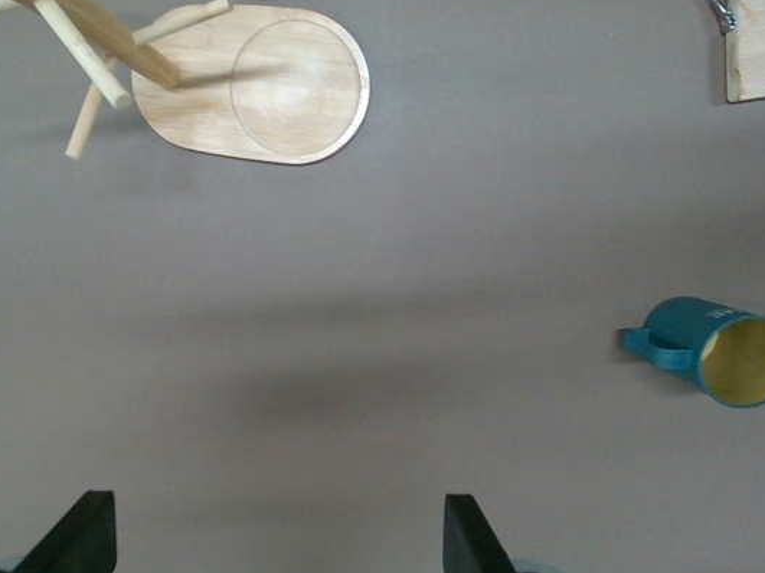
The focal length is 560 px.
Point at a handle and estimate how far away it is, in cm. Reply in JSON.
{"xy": [637, 343], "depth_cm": 51.7}
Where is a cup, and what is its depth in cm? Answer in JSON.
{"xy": [726, 372], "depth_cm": 51.5}
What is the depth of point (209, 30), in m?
0.503
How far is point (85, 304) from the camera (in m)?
0.560
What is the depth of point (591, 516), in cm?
58.7
